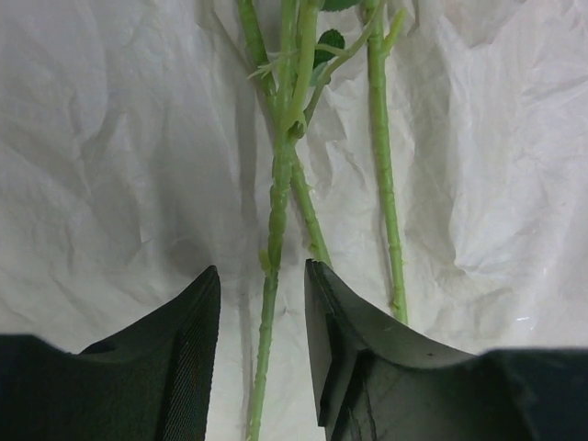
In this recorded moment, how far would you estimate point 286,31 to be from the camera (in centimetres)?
11.9

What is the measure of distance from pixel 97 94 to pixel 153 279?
0.207ft

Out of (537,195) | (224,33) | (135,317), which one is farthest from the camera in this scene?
(537,195)

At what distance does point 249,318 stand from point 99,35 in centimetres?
11.1

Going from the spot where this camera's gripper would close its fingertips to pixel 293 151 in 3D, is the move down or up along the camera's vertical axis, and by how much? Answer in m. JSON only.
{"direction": "up", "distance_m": 0.043}

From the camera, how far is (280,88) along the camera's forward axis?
124mm

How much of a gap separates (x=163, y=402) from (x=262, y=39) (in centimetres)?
10.2

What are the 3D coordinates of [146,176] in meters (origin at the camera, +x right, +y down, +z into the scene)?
(-0.047, -0.014, 0.122)

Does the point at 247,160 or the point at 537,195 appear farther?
the point at 537,195

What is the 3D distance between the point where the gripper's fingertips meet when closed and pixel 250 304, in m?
0.018

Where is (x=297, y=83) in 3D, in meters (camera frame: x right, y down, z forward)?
(0.001, -0.041, 0.118)

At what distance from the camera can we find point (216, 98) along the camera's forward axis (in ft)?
0.401

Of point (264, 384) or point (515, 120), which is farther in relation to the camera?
point (264, 384)

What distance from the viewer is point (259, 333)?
0.538 ft

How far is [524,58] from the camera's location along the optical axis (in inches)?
5.62

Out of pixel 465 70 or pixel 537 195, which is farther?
pixel 537 195

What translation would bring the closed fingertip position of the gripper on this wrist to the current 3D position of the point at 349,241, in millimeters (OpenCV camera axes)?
(33, -11, 18)

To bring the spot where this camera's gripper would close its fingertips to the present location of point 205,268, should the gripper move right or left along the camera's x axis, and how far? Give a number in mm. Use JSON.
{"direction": "left", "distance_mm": 22}

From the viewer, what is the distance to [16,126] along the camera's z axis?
0.103 metres

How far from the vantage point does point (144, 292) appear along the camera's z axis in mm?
136

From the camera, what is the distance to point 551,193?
0.167 m

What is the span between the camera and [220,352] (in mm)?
159

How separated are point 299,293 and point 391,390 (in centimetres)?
11.5

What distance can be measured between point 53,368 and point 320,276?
98 millimetres

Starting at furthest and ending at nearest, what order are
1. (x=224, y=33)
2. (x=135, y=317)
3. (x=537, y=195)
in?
(x=537, y=195) > (x=135, y=317) > (x=224, y=33)

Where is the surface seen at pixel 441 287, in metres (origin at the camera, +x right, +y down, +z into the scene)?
(0.067, 0.031, 0.187)
